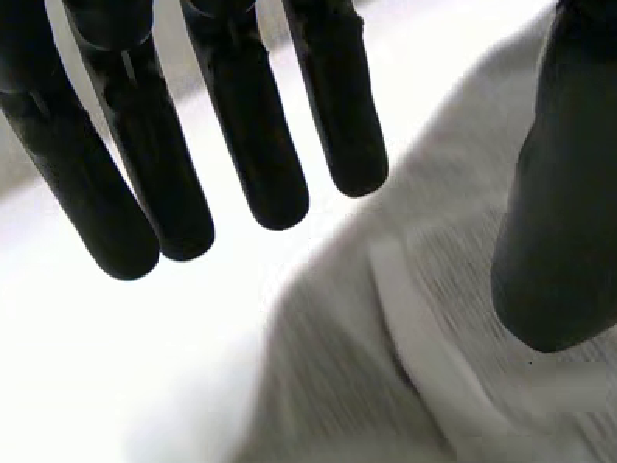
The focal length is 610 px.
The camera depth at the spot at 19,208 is 60.7 centimetres.
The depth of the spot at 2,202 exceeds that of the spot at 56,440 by 36.8 centimetres.
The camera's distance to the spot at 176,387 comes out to 28.4 centimetres.
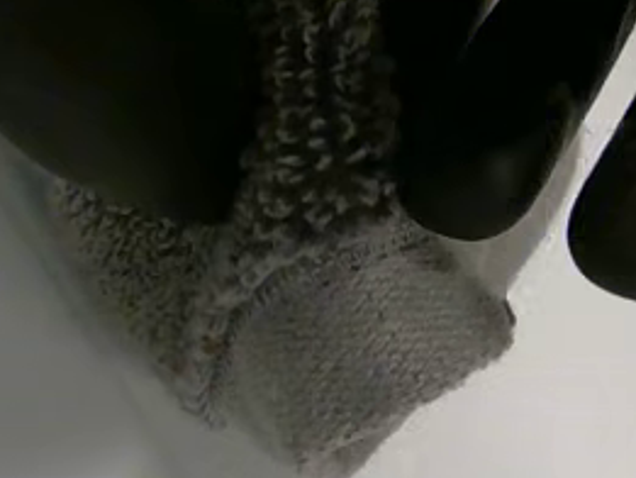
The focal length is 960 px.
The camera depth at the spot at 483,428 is 20.5 centimetres.
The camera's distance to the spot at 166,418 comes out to 14.7 centimetres.
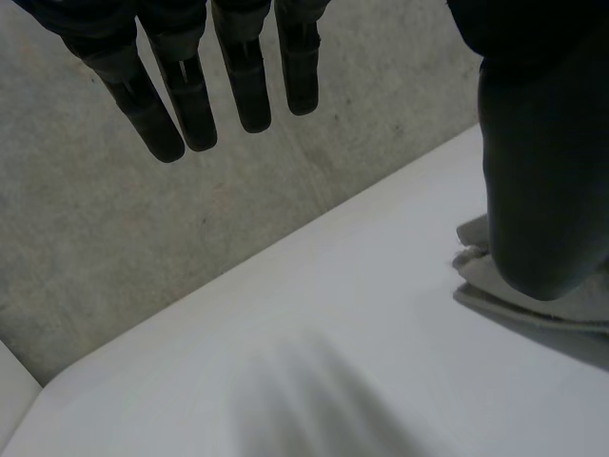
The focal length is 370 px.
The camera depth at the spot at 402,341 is 29.6 centimetres.
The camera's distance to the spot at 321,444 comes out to 24.0 centimetres.
